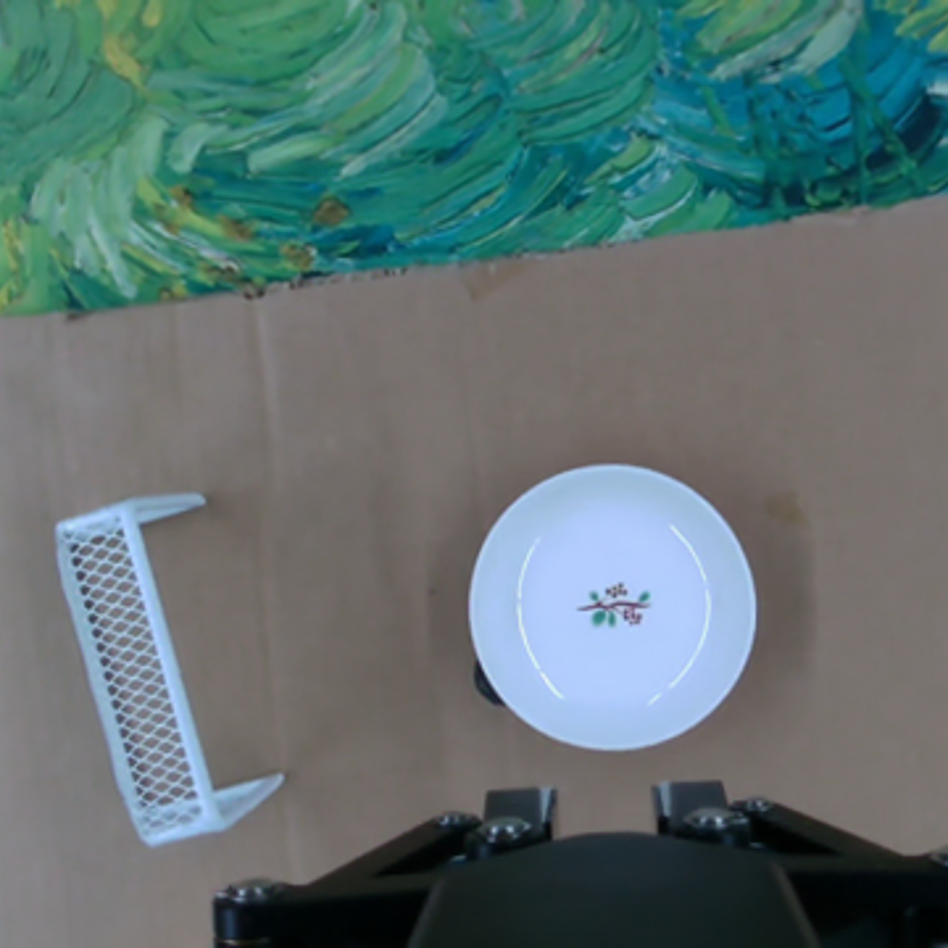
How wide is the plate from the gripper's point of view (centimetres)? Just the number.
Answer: 10.3
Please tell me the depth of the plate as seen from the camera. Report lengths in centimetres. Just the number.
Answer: 43.4
